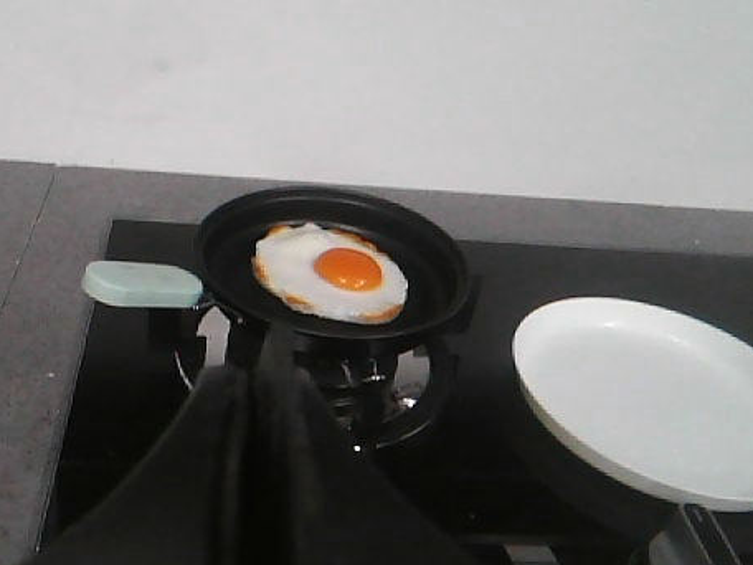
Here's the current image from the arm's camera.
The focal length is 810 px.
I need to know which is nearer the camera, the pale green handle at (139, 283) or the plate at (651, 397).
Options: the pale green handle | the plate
the pale green handle
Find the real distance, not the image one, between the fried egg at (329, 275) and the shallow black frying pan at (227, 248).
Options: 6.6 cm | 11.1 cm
6.6 cm
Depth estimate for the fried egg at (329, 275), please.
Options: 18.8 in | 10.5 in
18.8 in
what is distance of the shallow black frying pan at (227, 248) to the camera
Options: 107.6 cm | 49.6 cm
49.6 cm
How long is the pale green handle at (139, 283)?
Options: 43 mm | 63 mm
63 mm
